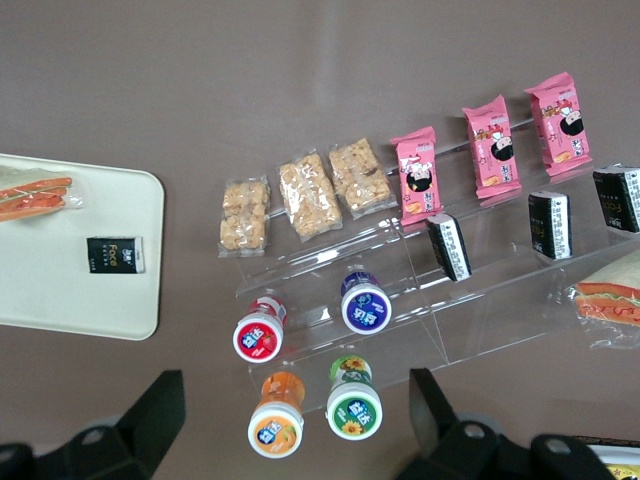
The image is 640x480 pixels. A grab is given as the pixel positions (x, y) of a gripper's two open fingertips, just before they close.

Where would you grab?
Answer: [[232, 317], [290, 341]]

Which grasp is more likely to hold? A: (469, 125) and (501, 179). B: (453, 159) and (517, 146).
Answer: B

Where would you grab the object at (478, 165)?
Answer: [[455, 166], [517, 149]]

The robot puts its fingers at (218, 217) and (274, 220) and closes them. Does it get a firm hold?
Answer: Yes

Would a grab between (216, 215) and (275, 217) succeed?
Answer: Yes

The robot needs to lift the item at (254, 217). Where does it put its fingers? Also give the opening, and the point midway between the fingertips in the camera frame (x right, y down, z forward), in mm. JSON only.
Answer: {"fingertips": [[217, 215], [274, 218]], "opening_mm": 82, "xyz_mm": [-113, -34, 555]}

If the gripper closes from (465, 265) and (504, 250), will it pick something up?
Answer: No

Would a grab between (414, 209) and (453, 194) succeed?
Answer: No

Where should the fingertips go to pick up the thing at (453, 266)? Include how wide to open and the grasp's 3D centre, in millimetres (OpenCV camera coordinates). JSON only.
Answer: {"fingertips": [[426, 251], [465, 239]], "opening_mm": 50, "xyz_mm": [149, 6, 471]}

